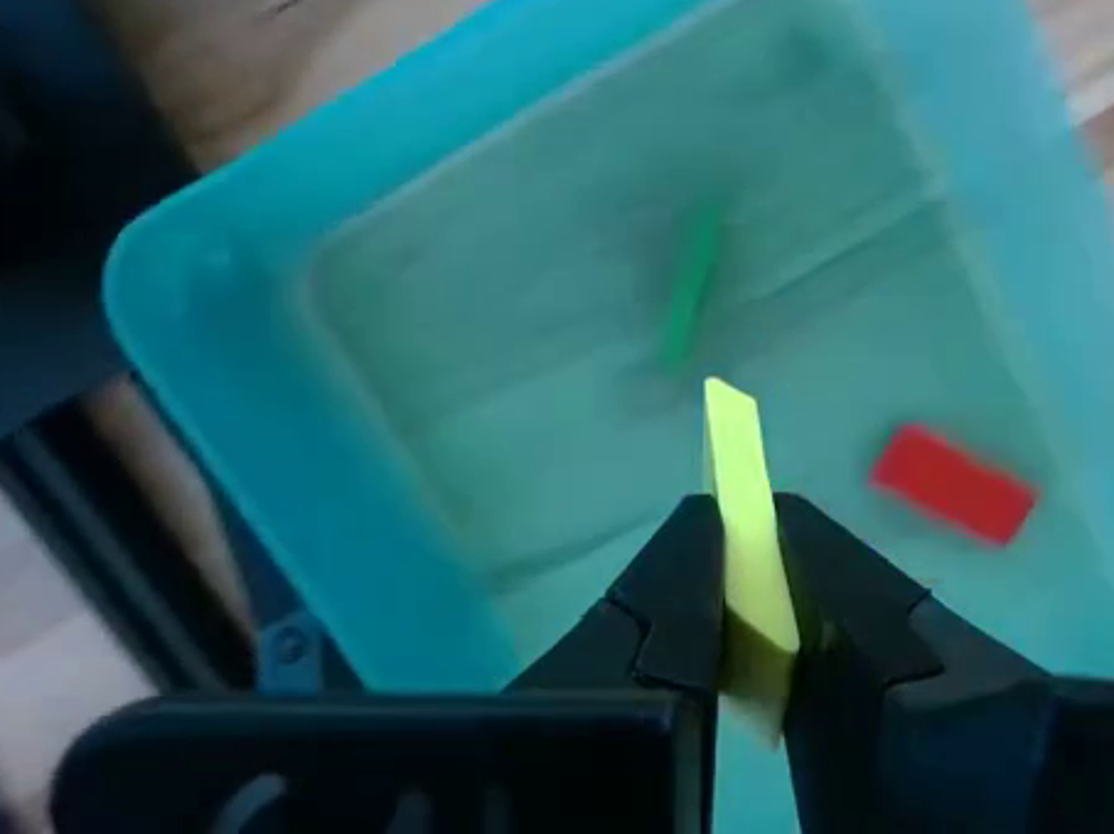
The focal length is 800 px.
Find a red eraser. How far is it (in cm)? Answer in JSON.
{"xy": [957, 483], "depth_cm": 23.3}
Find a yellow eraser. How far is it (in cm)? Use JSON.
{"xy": [734, 478], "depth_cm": 10.3}
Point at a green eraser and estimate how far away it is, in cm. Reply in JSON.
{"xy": [684, 293], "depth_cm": 22.5}
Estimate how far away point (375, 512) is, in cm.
22.4
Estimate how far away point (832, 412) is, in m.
0.233
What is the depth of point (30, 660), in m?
0.251
